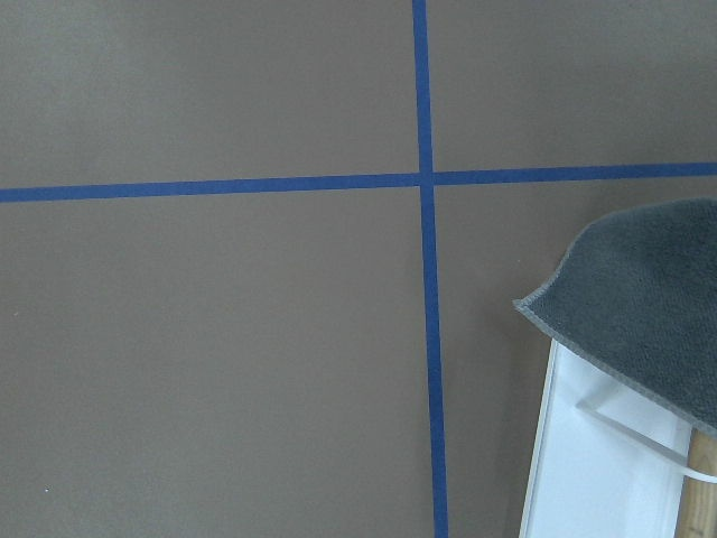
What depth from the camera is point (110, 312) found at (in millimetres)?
387

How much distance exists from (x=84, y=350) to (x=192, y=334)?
8.1 centimetres

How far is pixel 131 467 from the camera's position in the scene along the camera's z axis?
1.263 feet

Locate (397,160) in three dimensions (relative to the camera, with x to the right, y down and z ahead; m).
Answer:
(0.028, -0.083, 0.388)

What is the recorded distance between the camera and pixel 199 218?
0.388 m

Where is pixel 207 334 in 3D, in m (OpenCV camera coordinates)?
(-0.112, 0.046, 0.386)

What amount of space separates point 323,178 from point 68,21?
227mm

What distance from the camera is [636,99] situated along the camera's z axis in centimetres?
38.7

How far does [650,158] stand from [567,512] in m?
0.267

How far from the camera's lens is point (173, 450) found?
1.263 feet

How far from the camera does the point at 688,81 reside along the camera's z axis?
0.387 metres

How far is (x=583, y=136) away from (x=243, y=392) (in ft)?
1.035

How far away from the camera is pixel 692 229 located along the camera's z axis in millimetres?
260

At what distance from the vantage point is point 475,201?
387 mm

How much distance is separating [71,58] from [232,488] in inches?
13.50

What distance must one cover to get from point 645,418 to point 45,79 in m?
0.511

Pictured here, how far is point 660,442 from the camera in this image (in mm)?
377

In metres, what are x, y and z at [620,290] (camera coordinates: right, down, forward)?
(0.140, 0.010, 0.279)
